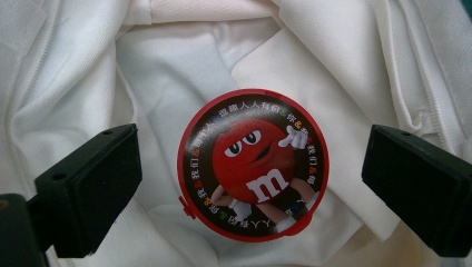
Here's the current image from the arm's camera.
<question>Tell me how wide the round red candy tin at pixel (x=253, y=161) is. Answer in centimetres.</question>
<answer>6.2 cm</answer>
